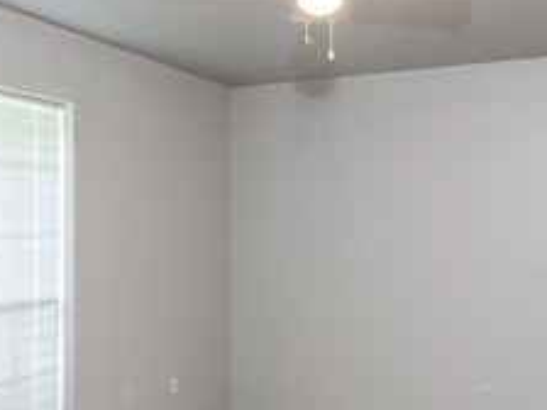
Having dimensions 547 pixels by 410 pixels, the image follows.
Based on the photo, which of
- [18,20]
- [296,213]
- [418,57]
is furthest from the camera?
[296,213]

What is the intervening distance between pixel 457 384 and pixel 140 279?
209 cm

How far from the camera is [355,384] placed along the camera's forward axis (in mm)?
4337

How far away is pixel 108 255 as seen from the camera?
377 cm

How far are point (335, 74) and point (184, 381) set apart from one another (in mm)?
2300

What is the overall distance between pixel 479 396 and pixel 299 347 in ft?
4.29

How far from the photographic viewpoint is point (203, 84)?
15.3 feet

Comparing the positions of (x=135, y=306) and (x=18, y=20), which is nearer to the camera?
(x=18, y=20)

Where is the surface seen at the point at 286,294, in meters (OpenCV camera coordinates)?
(0.11, 0.66, 4.64)

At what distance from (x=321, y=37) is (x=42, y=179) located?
163 centimetres

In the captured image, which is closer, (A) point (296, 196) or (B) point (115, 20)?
(B) point (115, 20)

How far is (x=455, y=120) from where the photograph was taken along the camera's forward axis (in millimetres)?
4092

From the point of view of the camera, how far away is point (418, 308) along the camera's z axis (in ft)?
13.6

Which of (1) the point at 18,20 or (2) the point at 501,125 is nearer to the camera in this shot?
(1) the point at 18,20

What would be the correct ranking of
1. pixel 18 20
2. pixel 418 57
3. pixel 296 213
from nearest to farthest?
pixel 18 20
pixel 418 57
pixel 296 213

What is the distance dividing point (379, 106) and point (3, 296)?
2556 millimetres

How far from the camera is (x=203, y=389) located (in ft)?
14.8

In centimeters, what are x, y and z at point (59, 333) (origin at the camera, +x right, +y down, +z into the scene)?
(-114, 70, 351)

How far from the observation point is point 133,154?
3974mm

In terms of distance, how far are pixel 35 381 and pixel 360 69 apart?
267 centimetres

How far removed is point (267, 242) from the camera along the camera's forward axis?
474cm

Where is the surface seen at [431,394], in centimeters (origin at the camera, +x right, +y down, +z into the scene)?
(103, 124, 406)

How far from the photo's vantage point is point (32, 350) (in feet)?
11.1
